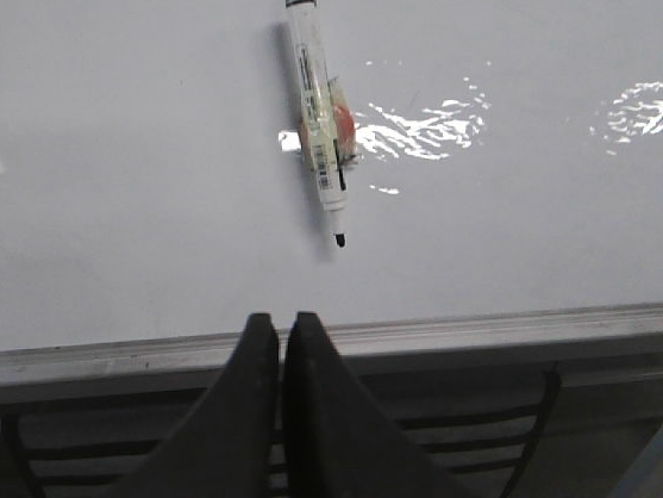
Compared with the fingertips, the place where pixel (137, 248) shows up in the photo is higher.
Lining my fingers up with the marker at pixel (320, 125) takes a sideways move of 2 centimetres to the right.
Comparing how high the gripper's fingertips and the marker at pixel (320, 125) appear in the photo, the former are lower.
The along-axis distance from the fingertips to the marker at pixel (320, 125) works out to 19 centimetres.
